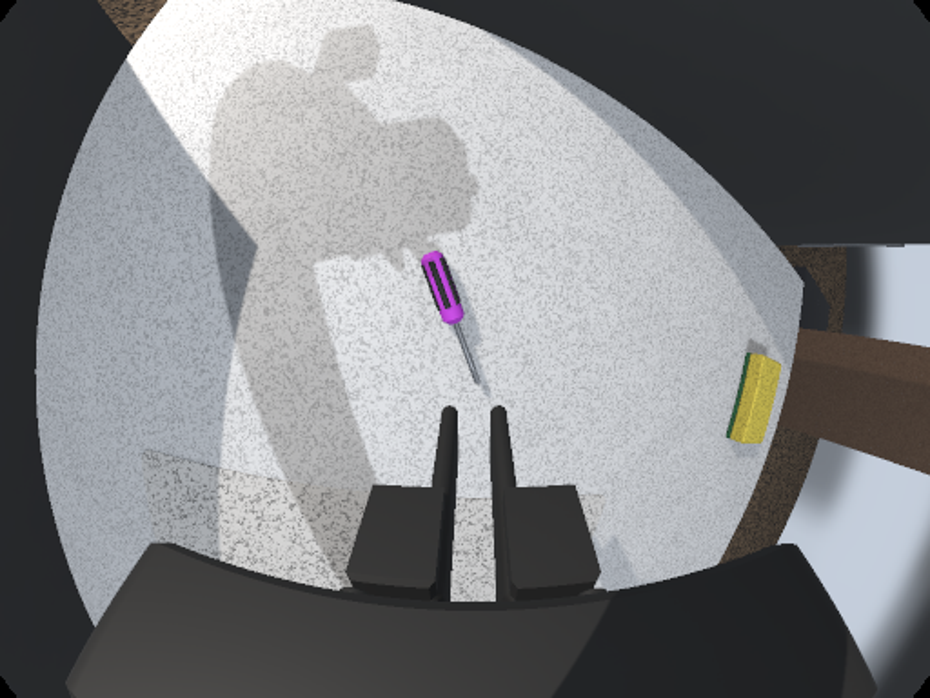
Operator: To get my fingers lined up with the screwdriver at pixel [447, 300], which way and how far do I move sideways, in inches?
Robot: 0.6 inches to the left
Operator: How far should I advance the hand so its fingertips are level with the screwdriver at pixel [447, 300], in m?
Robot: 0.097 meters
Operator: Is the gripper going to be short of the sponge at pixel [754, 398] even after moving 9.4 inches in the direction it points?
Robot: nope
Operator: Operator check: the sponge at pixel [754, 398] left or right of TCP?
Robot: right
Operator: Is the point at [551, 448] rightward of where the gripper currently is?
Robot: yep
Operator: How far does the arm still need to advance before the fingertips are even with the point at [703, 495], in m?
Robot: 0.147 meters
